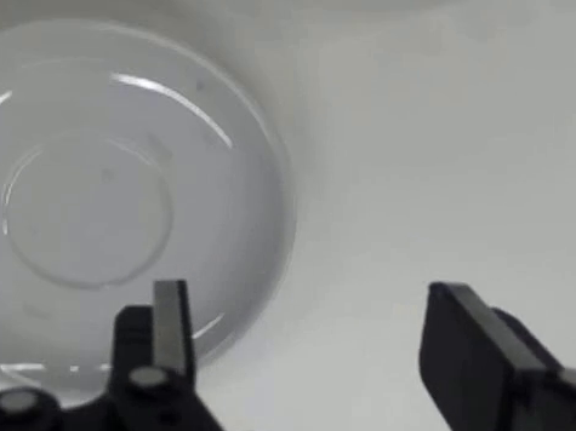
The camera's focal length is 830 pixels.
Not the pixel distance, the real one: how far is point (x=455, y=78) from point (x=227, y=411)? [millimetres] Tell me briefly.
About 157 mm.

What's the depth to point (x=434, y=122)? [millimetres] Answer in a sentence.
Its depth is about 310 mm.

Please determine how far apart point (x=434, y=122) and point (x=351, y=224) are. [millimetres] Tell me briefly.
Around 47 mm.

Which one is more in the foreground, point (x=227, y=411) or point (x=432, y=1)? Tell me briefly.
Point (x=432, y=1), it seems.

From this vantage point, how far off is point (x=395, y=372)? [millimetres] Answer in a sentence.
The camera is 348 mm from point (x=395, y=372).

What's the distance from my viewpoint to point (x=557, y=103)? [millimetres] Tell me briefly.
Around 315 mm.

If I'm looking through this camera, how far away is point (x=351, y=224)? [millimetres] Tell me briefly.
319 mm.

What's the as-the-crow-flies distance from point (x=432, y=1) to point (x=557, y=103)? [millimetres] Answer in a sentence.
I get 60 mm.

